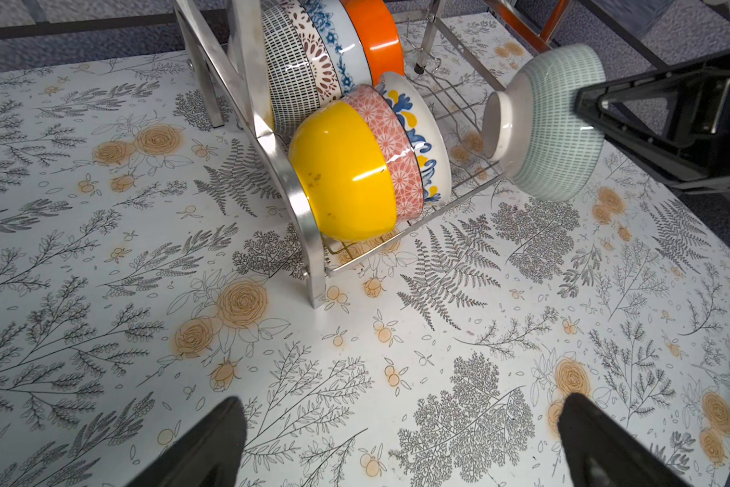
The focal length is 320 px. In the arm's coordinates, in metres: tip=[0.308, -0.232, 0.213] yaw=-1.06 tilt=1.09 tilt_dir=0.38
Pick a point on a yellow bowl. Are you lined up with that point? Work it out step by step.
Yellow bowl: pixel (335, 153)
Going straight down, the gripper lands at: (337, 445)
Error right in the image ≈ -0.030 m
Error up in the image ≈ 0.153 m
Image right, in the arm's axes = (cos(yaw), sin(yaw)) = (cos(-1.06), sin(-1.06)) = (0.489, -0.872)
Image up, in the arm's axes = (-sin(yaw), cos(yaw)) = (0.872, 0.489)
Move = error right · image right + error up · image up = -0.030 · (0.489, -0.872) + 0.153 · (0.872, 0.489) = (0.119, 0.101) m
Target = tip + move = (0.308, -0.232) + (0.119, 0.101) = (0.427, -0.131) m
Length of the move = √(0.119² + 0.101²) = 0.156 m
Lined up (within 0.02 m)? 0.156 ≥ 0.02, so no
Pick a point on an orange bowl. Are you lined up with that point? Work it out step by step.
Orange bowl: pixel (371, 17)
Going straight down, the gripper lands at: (337, 445)
Error right in the image ≈ -0.017 m (as if seen from straight overhead; perspective puts the point's pixel right of the landing spot)
Error up in the image ≈ 0.304 m
Image right, in the arm's axes = (cos(yaw), sin(yaw)) = (cos(-1.06), sin(-1.06)) = (0.489, -0.872)
Image up, in the arm's axes = (-sin(yaw), cos(yaw)) = (0.872, 0.489)
Move = error right · image right + error up · image up = -0.017 · (0.489, -0.872) + 0.304 · (0.872, 0.489) = (0.257, 0.163) m
Target = tip + move = (0.308, -0.232) + (0.257, 0.163) = (0.565, -0.069) m
Length of the move = √(0.257² + 0.163²) = 0.304 m
Lined up (within 0.02 m)? 0.304 ≥ 0.02, so no
